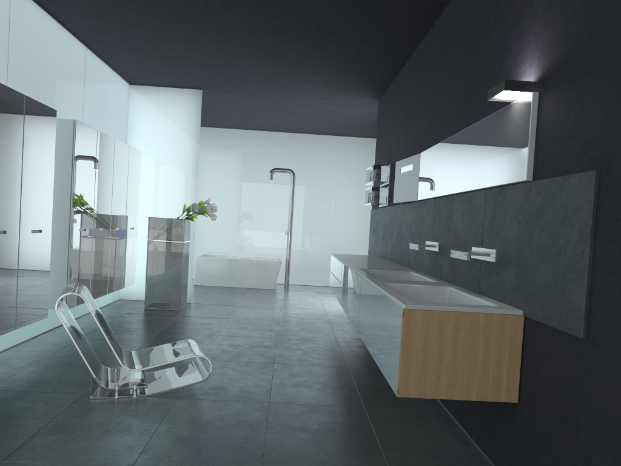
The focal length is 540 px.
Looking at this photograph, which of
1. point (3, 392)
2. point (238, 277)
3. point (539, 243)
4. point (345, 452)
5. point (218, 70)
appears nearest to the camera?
point (539, 243)

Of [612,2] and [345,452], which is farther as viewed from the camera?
[345,452]

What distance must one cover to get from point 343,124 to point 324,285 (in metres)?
4.02

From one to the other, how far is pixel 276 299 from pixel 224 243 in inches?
126

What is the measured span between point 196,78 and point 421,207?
481 cm

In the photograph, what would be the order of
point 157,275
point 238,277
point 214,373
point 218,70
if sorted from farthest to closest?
point 238,277 > point 157,275 > point 218,70 > point 214,373

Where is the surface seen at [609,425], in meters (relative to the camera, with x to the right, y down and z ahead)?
(1.30, 0.79, 2.35)

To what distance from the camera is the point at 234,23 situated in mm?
6200

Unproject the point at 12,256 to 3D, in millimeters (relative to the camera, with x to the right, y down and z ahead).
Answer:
(-2753, 113, 4967)

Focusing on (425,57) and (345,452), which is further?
(425,57)

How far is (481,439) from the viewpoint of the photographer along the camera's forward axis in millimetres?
3815

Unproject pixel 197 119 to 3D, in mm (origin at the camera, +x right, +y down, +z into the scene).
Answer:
(-1987, -2193, 9445)

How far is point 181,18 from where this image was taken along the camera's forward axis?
6150 millimetres

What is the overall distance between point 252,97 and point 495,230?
7041 mm

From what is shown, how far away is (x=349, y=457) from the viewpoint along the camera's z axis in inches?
140

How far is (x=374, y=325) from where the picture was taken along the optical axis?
416 centimetres

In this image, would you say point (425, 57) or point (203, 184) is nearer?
point (425, 57)

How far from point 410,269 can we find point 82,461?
3907 mm

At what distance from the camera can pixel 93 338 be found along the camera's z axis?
6.47m

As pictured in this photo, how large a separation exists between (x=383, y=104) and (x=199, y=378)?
5946mm

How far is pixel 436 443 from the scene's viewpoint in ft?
12.8

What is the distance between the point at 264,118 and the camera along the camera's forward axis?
38.4 feet

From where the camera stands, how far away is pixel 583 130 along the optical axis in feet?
8.87
